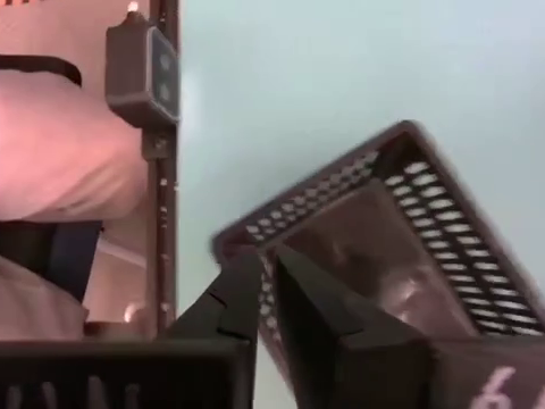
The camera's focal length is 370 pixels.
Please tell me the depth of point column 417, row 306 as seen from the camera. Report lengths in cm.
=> 22.4 cm
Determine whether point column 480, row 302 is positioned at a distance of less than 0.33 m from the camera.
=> yes
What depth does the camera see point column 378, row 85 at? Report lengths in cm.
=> 23.6 cm
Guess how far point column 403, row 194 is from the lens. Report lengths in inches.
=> 8.5 in
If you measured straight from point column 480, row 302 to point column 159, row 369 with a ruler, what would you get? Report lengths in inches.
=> 8.5 in
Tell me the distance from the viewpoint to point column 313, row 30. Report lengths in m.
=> 0.241 m
